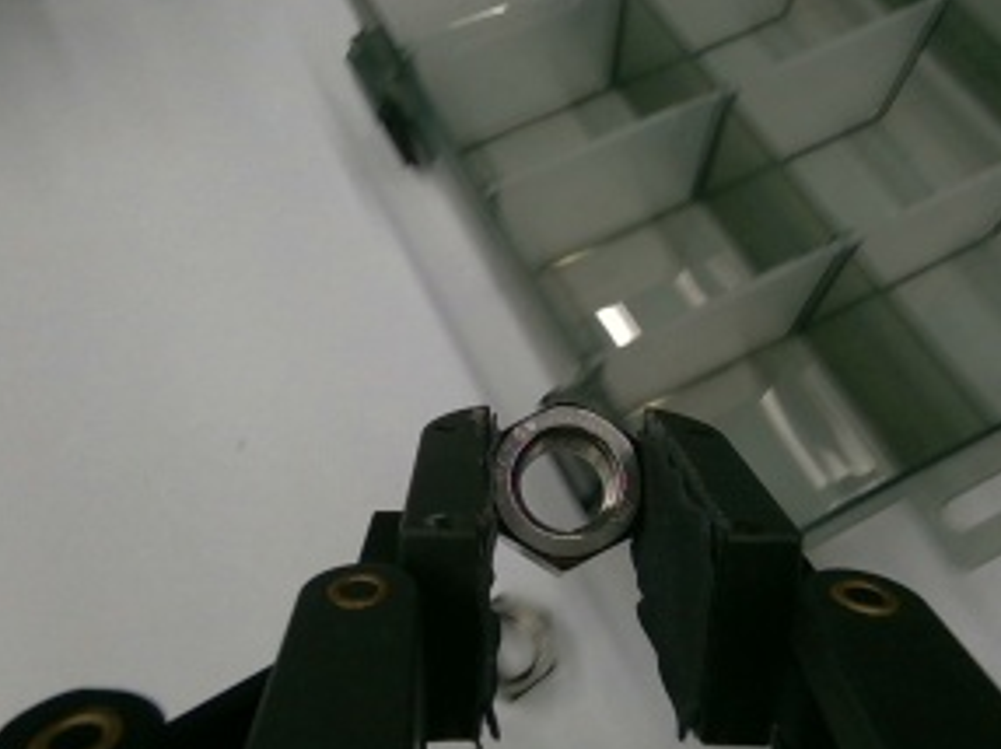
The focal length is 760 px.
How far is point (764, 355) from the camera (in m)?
0.20
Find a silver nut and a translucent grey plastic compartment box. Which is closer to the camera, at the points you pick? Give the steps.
Silver nut: at (565, 428), depth ≈ 9.2 cm
Translucent grey plastic compartment box: at (852, 257), depth ≈ 16.9 cm
Compare the depths: 9.2 < 16.9
Answer: silver nut
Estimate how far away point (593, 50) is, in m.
0.21
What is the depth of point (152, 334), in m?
0.22
